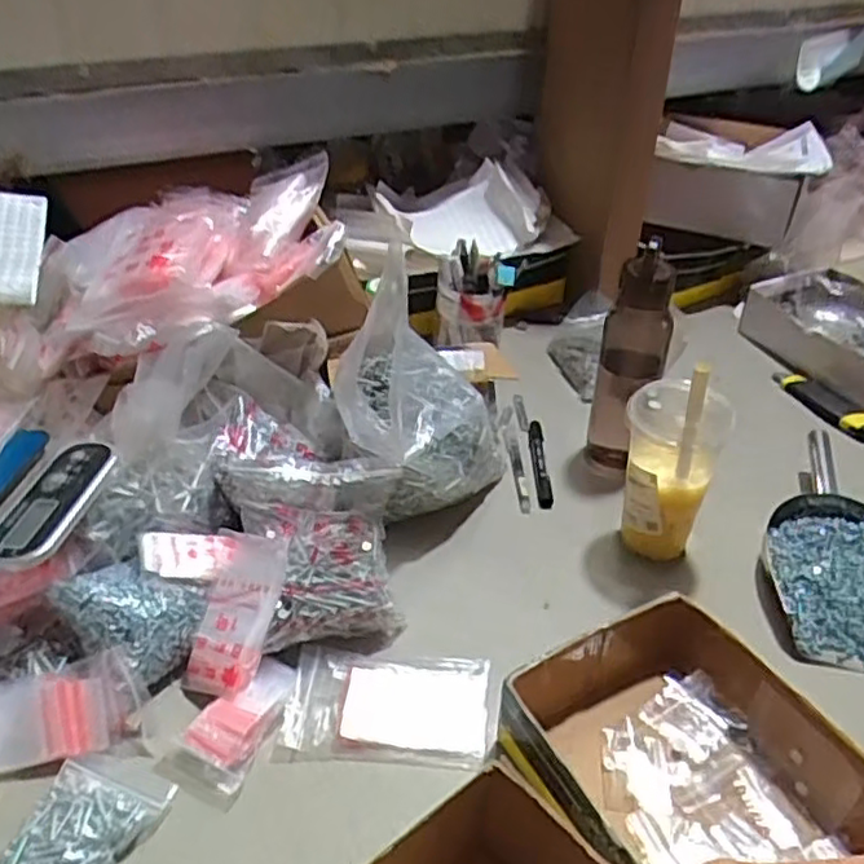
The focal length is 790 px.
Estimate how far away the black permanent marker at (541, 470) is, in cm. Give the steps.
Edge pixels: (532, 420), (547, 509)
True size across the view ≈ 10.0 cm
Size in the image = √((547 - 532)² + (509 - 420)²) = 90 px
Distance = focal length × true size / size in the image = 790 × 10.0 / 90 = 87.8 cm
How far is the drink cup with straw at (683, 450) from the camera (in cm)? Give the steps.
Edge pixels: (680, 379), (670, 561)
True size across the view ≈ 16.6 cm
Size in the image = √((680 - 670)² + (561 - 379)²) = 182 px
Distance = focal length × true size / size in the image = 790 × 16.6 / 182 = 72.1 cm
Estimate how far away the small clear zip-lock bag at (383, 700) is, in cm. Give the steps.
Edge pixels: (279, 725), (494, 734)
True size across the view ≈ 16.9 cm
Size in the image = √((494 - 279)² + (734 - 725)²) = 215 px
Distance = focal length × true size / size in the image = 790 × 16.9 / 215 = 62.1 cm
